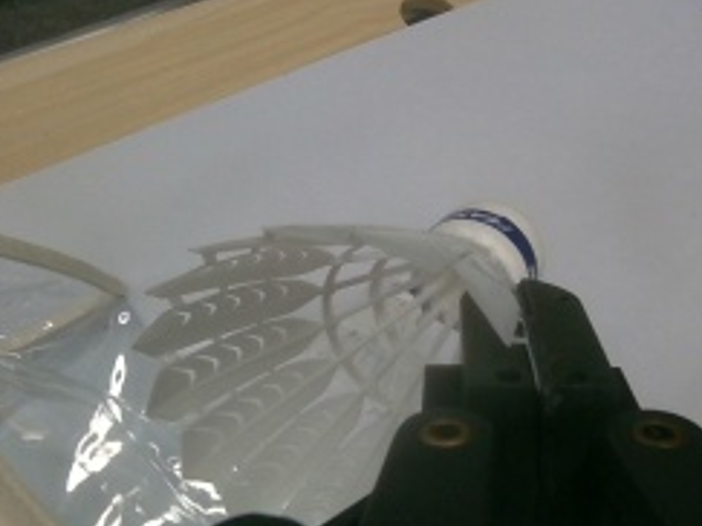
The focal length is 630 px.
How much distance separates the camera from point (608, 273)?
0.414m

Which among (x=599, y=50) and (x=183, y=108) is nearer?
(x=183, y=108)

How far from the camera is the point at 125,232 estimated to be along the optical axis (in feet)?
1.273

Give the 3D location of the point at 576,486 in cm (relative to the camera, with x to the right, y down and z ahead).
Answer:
(2.8, 2.8, 7.5)

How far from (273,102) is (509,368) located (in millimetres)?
383

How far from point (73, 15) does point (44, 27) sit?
0.189 feet

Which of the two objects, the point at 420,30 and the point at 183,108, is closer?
the point at 183,108

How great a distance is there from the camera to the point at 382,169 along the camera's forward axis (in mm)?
430

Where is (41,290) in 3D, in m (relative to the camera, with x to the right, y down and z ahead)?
(-0.164, 0.016, 0.365)

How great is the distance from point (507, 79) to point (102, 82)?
0.289m

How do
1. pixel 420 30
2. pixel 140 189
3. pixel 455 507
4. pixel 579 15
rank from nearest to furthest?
pixel 455 507
pixel 140 189
pixel 420 30
pixel 579 15

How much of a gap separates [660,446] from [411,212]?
35.8cm

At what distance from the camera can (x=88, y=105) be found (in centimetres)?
45.0

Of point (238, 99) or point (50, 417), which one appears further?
point (238, 99)

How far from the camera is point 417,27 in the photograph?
0.493 meters

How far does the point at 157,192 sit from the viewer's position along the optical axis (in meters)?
0.403

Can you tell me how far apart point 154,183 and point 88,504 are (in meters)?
0.186

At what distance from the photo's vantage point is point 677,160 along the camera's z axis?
0.468 meters

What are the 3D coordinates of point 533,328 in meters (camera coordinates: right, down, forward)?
(0.030, 0.011, 0.100)

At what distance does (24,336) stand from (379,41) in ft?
1.009

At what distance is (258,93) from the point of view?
444 mm

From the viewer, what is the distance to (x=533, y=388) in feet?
0.267

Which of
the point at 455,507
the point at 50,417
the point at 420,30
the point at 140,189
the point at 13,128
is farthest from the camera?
the point at 420,30
